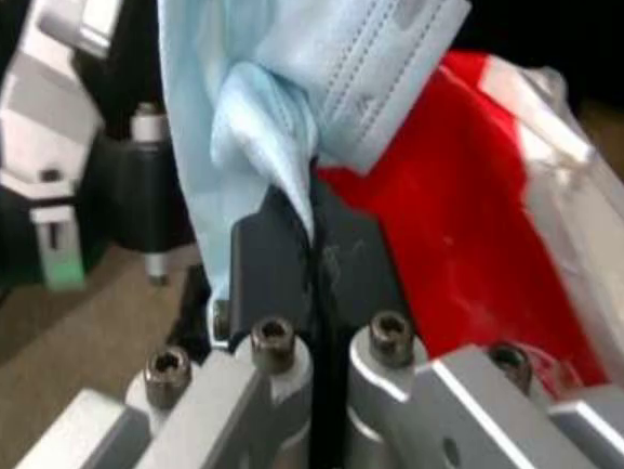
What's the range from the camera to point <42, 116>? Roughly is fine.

Approximately 16 centimetres.

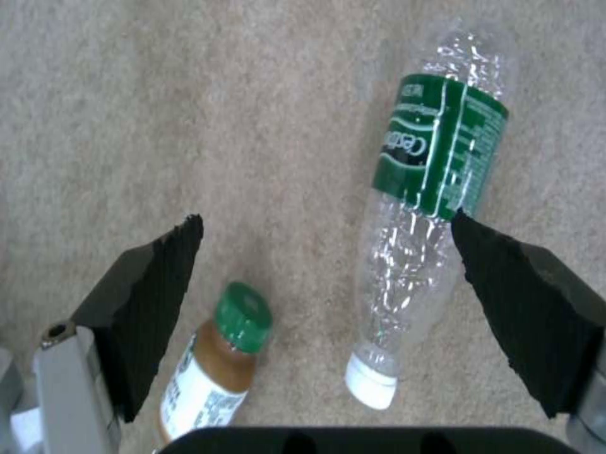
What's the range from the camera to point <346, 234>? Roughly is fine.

Approximately 24 centimetres.

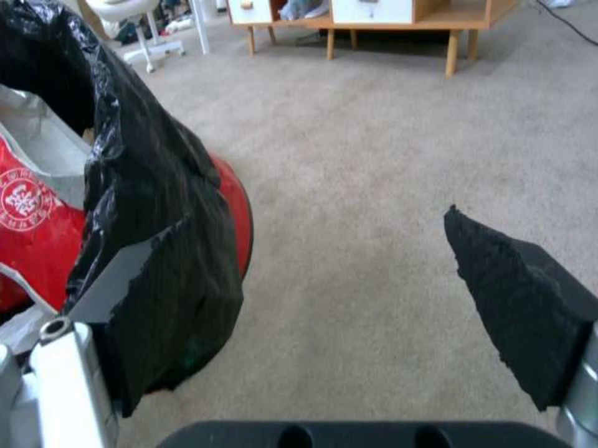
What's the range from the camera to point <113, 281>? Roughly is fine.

Approximately 8 centimetres.

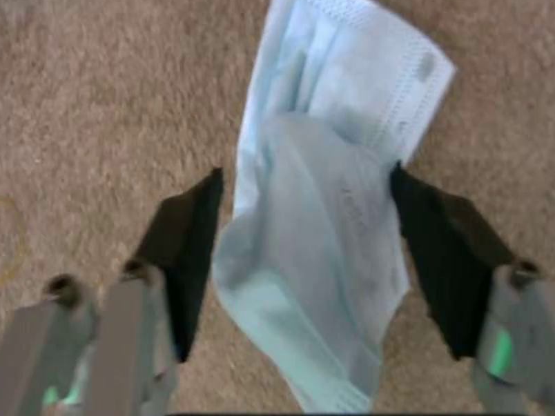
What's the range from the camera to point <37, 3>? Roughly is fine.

Approximately 18 centimetres.

